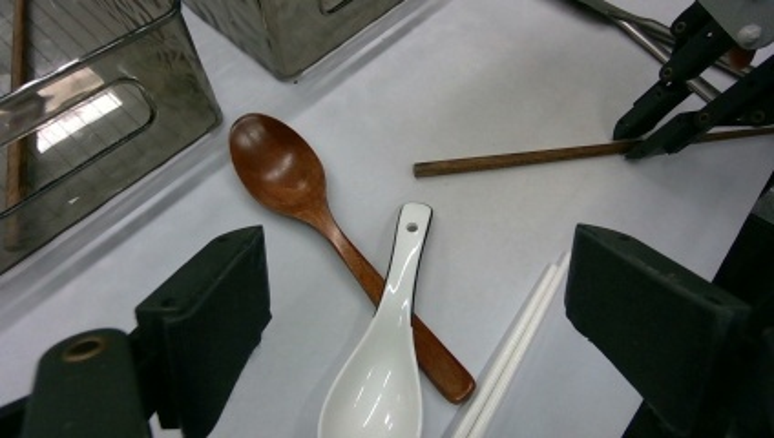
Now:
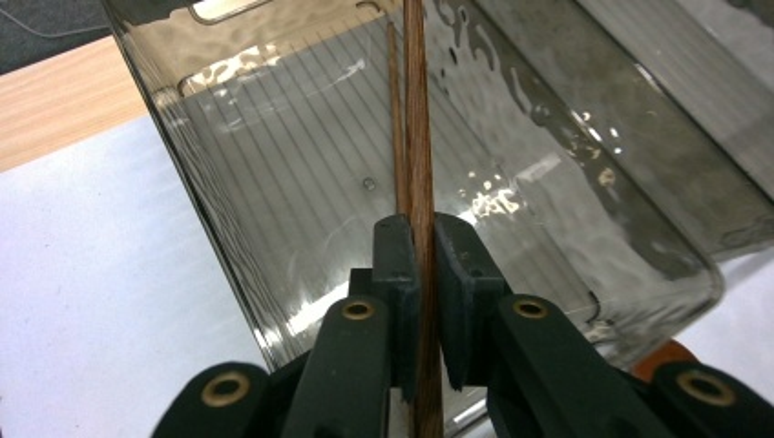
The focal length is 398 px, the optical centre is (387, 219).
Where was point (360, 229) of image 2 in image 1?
out of view
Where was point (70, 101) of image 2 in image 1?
out of view
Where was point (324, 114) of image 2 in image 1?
out of view
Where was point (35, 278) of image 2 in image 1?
out of view
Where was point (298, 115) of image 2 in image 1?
out of view
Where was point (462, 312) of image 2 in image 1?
on the gripper
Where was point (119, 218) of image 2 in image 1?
out of view
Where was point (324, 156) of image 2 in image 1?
out of view
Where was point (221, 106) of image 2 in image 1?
out of view
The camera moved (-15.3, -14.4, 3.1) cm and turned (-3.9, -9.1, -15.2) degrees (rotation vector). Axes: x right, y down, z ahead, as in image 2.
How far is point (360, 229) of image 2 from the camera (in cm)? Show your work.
Match in image 1: out of view, so can't triangulate
Depth by eye ≈ 22.3 cm
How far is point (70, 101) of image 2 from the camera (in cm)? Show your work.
Match in image 1: out of view, so can't triangulate
Depth by eye ≈ 26.9 cm
